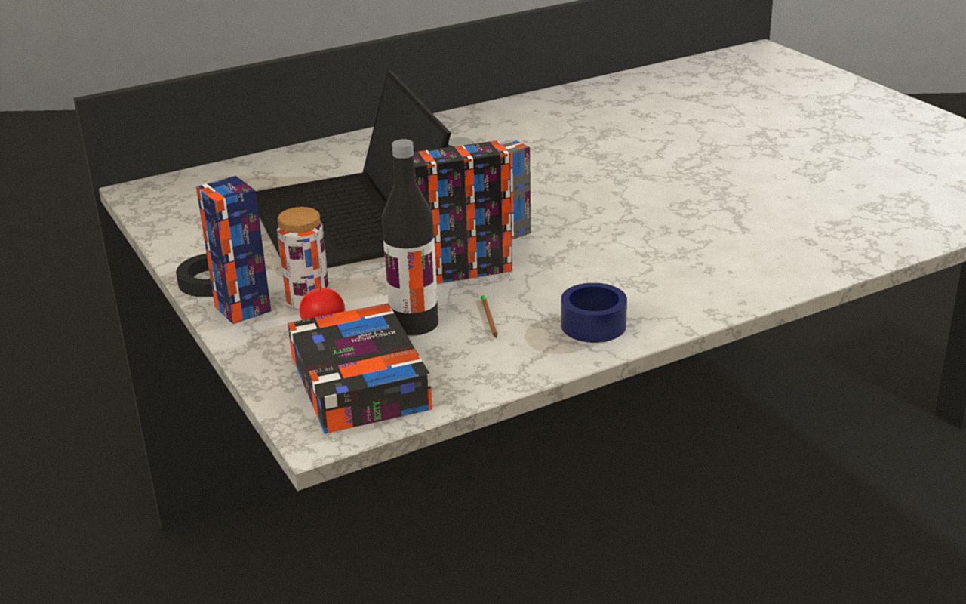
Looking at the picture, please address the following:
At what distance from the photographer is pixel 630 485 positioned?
9.677ft

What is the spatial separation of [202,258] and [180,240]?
138mm

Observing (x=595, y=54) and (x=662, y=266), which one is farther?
(x=595, y=54)

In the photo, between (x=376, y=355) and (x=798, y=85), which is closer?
(x=376, y=355)

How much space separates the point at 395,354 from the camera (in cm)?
175.7

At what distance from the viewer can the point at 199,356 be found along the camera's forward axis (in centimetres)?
270.1

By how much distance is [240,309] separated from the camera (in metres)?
1.957

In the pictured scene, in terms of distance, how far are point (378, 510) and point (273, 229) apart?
91.8 cm

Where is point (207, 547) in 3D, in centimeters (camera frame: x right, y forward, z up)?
(-61.6, 280.0, -55.0)

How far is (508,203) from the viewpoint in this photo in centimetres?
202.2

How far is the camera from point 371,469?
9.941ft

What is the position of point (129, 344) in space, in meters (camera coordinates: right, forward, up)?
(-0.738, 2.607, -0.089)

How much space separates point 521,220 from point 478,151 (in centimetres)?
22.8

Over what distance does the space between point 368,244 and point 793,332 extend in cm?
174.3

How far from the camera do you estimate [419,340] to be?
190.2cm

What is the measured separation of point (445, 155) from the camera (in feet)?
6.488

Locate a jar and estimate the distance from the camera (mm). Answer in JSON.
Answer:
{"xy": [301, 253], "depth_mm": 1934}
